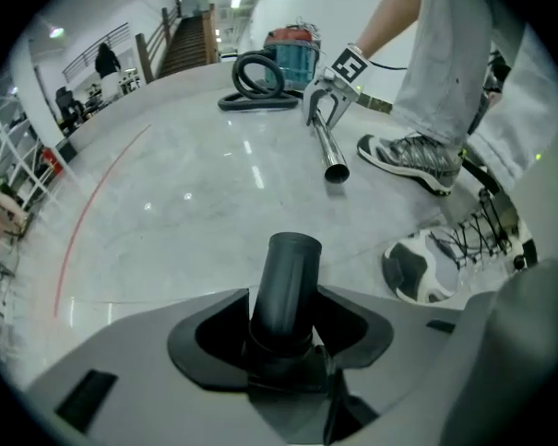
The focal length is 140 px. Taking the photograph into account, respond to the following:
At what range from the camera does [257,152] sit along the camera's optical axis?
28.4cm

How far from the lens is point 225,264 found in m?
0.15

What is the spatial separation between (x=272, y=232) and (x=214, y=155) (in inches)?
9.30

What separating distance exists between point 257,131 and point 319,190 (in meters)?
0.27

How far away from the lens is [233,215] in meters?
0.19

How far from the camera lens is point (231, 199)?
0.21 meters

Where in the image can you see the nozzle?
[284,282]

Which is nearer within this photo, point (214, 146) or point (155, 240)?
point (155, 240)

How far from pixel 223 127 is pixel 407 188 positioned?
53.3 centimetres

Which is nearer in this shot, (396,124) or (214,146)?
(214,146)

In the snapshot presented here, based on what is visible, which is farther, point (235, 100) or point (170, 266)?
point (235, 100)

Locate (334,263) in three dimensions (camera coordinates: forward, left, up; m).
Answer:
(0.159, -0.067, -0.049)

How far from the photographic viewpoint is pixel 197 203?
0.20 metres

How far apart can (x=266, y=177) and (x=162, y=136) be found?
18.99 inches

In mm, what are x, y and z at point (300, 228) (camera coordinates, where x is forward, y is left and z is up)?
(185, -28, -7)

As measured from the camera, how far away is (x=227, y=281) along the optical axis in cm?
14.4

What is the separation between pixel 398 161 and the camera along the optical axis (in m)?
0.24

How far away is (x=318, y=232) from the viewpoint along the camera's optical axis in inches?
7.15
